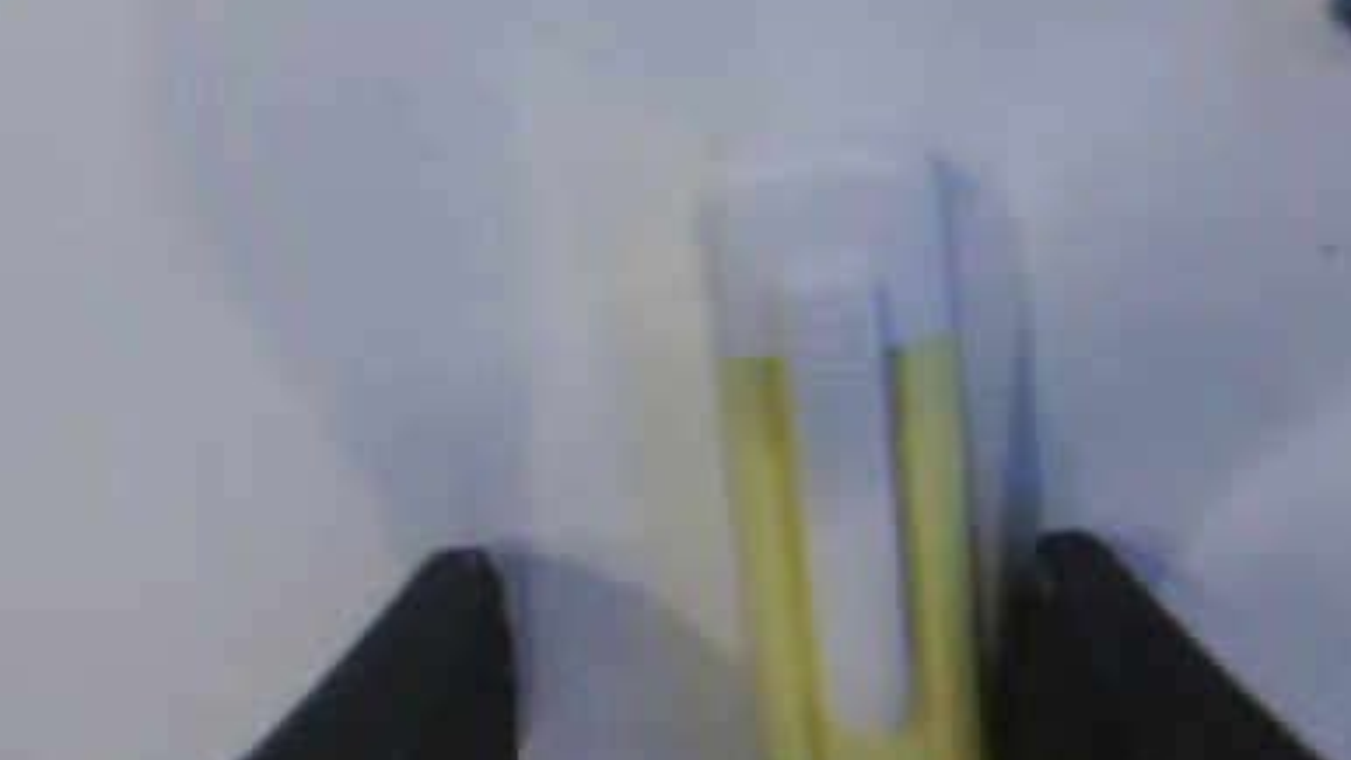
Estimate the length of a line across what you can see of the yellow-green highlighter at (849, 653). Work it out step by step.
Physical size: about 1.5 cm
Opposite edges: (753, 663), (976, 642)
Size in the image = sqrt((976 - 753)^2 + (663 - 642)^2) = 224 px
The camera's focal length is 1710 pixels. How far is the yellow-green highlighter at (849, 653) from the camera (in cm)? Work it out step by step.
Distance = focal length * physical size / size in the image = 1710 * 1.5 / 224 = 11.5 cm
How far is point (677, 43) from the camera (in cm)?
11.3
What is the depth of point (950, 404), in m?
0.109
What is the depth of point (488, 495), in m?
0.121
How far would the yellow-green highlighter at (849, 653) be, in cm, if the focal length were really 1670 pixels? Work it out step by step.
Distance = focal length * physical size / size in the image = 1670 * 1.5 / 224 = 11.2 cm
